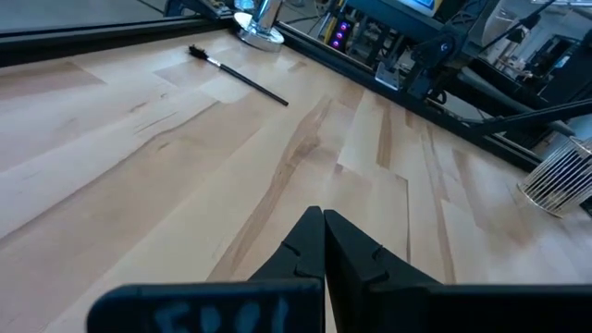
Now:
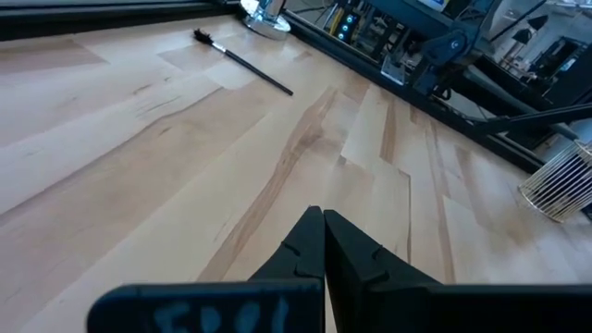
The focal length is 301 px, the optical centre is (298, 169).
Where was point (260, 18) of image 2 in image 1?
[254, 31]
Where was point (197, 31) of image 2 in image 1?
[192, 47]
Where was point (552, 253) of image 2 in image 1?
[554, 252]
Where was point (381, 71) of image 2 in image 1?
[375, 77]
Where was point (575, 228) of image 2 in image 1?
[576, 225]
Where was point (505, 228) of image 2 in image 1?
[505, 228]
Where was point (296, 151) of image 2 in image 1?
[292, 161]
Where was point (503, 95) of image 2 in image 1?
[498, 96]
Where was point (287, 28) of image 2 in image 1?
[280, 39]
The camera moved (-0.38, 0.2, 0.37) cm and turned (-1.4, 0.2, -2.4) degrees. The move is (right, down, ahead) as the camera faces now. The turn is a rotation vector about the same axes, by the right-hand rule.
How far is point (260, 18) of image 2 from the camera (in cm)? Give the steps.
Match in image 1: (254, 31)
Lens distortion: small
Without the rotation = (254, 31) rotated by (1.4, -0.2, 2.4) degrees = (258, 20)
Disparity in x = 258 - 260 = -2 px, too small to triangulate
Depth ≈ 49.8 cm
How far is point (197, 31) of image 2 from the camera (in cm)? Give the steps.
Match in image 1: (192, 47)
Lens distortion: small
Without the rotation = (192, 47) rotated by (1.4, -0.2, 2.4) degrees = (195, 34)
Disparity in y = 34 - 31 = 3 px, too small to triangulate
Depth ≈ 38.1 cm
